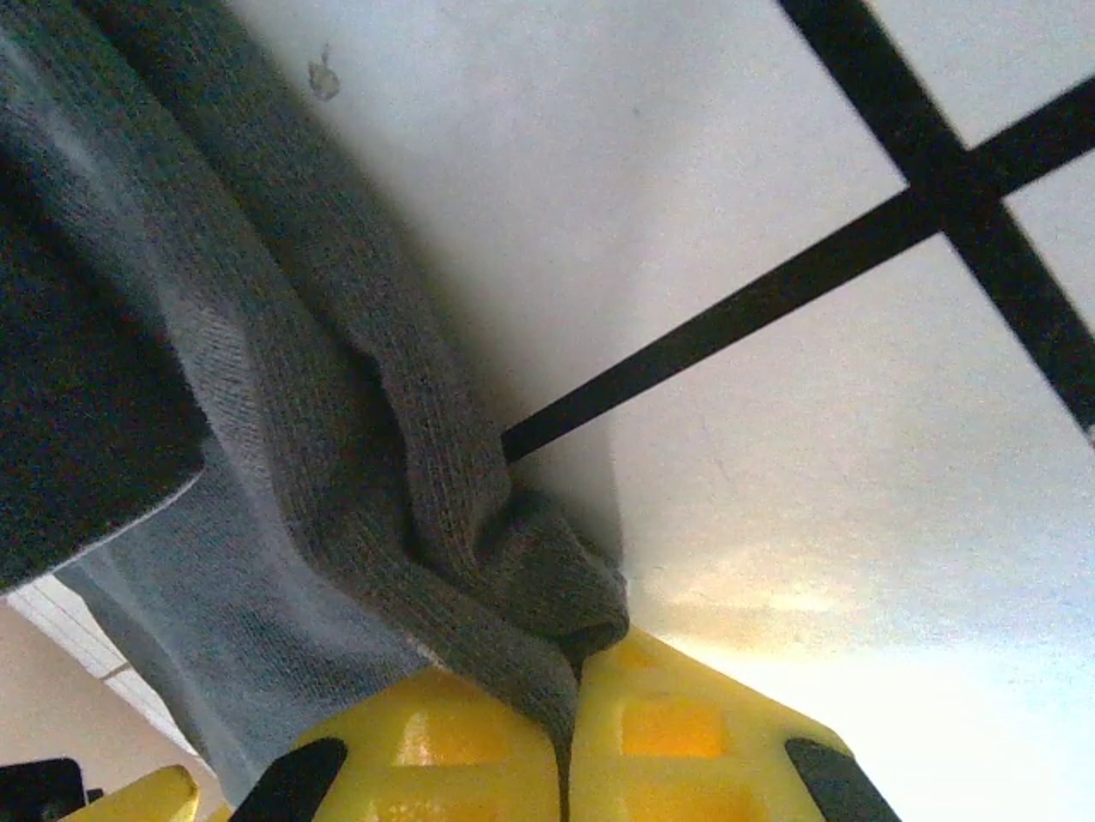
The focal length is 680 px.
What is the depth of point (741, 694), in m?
0.070
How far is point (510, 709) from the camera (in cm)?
7.0
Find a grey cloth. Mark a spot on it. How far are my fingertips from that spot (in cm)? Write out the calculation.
Where the fingertips would meet: at (561, 667), depth ≈ 9.3 cm
Grey cloth: at (183, 178), depth ≈ 6.5 cm
Forward = object depth - fingertip depth = 6.5 - 9.3 = -2.8 cm
Right of the fingertips ≈ -3.7 cm
Down from the fingertips ≈ -5.7 cm
Distance = √(forward² + right² + down²) = √((-2.8)² + (-3.7)² + (-5.7)²) = 7.3 cm
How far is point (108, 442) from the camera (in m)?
0.083
